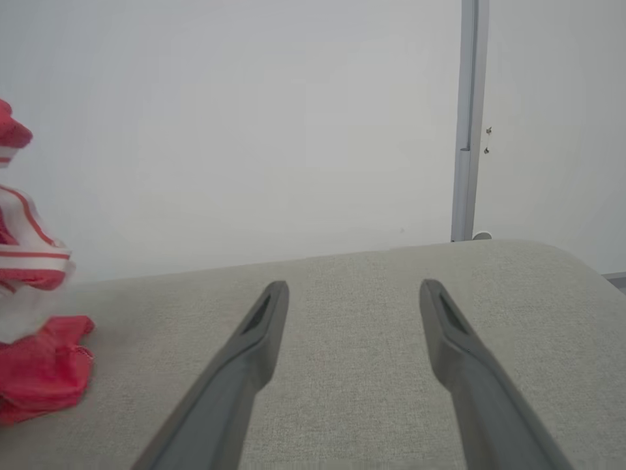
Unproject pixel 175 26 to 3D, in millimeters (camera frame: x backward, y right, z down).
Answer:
(-509, -209, -318)

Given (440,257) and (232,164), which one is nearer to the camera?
(440,257)

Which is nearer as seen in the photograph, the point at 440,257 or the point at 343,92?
the point at 440,257

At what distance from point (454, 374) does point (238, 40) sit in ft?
1.87

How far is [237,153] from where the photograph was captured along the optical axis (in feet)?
1.93

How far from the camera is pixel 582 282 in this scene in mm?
351

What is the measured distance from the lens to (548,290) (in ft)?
1.12

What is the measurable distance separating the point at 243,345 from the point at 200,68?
0.56 meters

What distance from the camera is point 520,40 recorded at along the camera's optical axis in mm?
537

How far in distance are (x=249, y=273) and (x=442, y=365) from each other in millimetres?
411

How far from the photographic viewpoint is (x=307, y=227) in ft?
2.11

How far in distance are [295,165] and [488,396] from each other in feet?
1.82

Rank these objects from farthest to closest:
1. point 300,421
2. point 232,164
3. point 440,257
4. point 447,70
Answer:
point 232,164
point 447,70
point 440,257
point 300,421

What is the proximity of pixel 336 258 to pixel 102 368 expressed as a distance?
0.29 metres

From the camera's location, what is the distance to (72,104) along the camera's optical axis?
0.56 metres

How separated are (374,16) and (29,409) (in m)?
0.63

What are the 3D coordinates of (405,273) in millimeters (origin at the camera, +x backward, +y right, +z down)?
(-411, 121, 50)

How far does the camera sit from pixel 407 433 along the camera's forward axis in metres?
0.23

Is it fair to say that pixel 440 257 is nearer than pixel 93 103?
Yes

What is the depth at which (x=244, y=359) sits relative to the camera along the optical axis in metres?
0.08

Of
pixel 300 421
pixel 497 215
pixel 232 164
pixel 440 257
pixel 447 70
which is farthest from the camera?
pixel 497 215

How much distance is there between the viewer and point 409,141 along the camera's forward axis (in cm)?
56.6

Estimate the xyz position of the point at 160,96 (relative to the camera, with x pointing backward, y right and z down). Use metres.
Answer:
(-0.553, -0.249, -0.226)
